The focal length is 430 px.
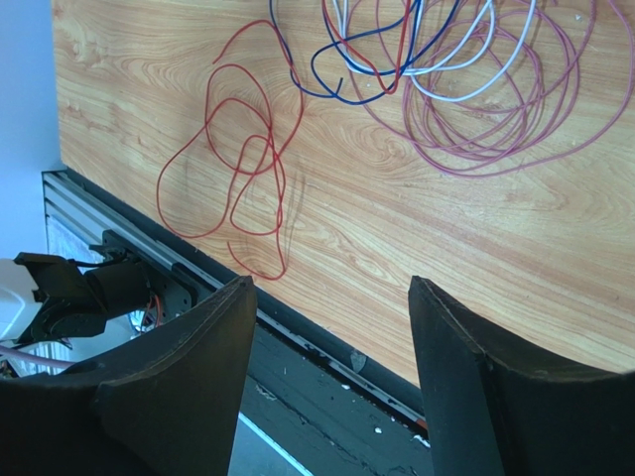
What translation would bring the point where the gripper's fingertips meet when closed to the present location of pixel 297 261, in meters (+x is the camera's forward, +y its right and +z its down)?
(0.225, -0.022, 0.004)

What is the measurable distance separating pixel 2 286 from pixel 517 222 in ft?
1.413

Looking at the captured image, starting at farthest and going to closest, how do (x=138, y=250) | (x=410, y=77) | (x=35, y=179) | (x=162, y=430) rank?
(x=35, y=179) → (x=138, y=250) → (x=410, y=77) → (x=162, y=430)

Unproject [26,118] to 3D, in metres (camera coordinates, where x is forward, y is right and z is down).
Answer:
(0.634, -0.426, -0.176)

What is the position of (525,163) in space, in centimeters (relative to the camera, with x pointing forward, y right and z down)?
(24.0, 12.0, -4.3)

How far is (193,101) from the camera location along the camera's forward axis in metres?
0.419

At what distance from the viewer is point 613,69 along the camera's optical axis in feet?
0.672

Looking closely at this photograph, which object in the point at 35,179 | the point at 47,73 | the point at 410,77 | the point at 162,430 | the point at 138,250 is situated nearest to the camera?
the point at 162,430

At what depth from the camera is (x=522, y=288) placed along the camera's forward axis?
0.256m

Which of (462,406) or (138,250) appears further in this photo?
(138,250)

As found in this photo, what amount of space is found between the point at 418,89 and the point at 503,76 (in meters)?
0.049

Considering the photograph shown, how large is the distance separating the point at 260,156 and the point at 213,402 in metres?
0.299

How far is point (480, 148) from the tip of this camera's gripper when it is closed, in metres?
0.158

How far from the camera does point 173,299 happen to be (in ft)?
1.646

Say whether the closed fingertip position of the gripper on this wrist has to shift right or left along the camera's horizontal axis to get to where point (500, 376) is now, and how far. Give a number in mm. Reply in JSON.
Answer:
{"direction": "right", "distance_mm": 24}

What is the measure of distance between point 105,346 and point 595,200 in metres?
0.685

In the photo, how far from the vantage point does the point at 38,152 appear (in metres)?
0.667

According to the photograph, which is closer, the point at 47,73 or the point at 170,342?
the point at 170,342

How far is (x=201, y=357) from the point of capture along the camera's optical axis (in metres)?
0.091

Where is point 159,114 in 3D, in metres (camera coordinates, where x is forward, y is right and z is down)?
(0.461, -0.169, -0.132)

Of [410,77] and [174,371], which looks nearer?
[174,371]

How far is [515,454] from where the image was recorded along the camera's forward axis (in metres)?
0.063

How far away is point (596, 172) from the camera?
21.8 cm

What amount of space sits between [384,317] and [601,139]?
186 mm

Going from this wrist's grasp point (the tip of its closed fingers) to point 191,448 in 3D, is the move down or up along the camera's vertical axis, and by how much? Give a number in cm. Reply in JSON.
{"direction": "down", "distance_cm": 2.5}

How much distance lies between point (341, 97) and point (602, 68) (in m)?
0.162

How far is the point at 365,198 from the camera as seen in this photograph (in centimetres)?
31.6
